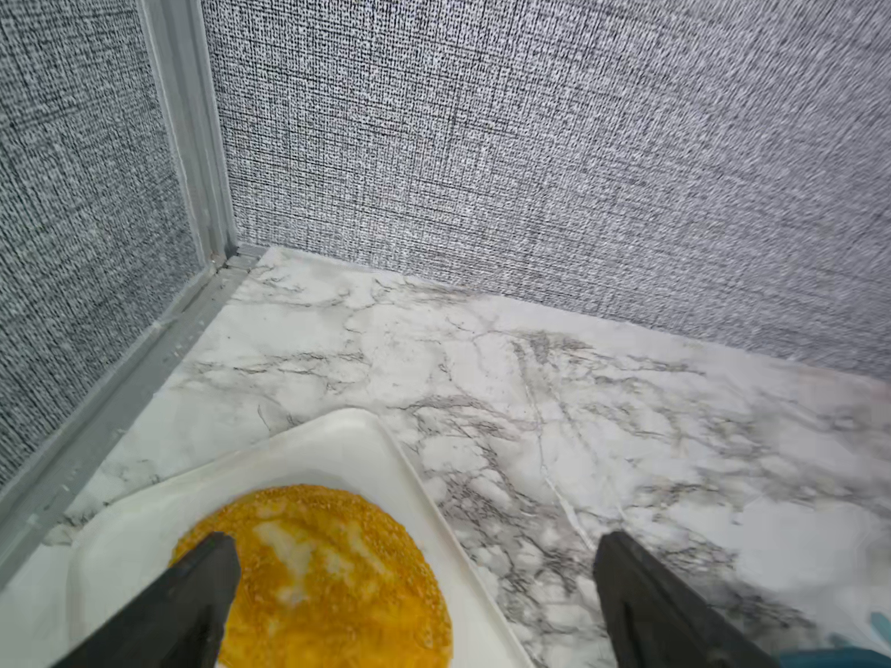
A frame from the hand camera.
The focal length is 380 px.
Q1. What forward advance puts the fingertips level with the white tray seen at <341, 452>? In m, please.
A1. 0.175 m

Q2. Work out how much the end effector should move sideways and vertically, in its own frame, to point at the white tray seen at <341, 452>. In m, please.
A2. left by 0.055 m, down by 0.135 m

